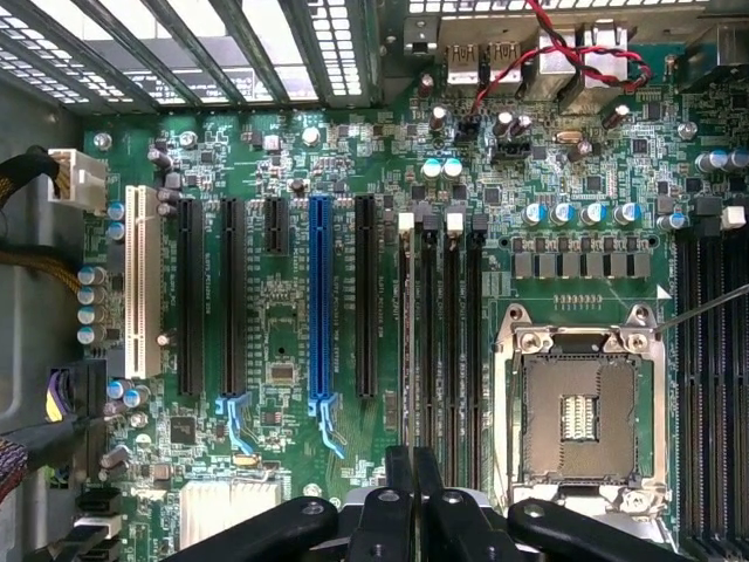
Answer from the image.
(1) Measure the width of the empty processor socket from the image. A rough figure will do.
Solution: 2 inches
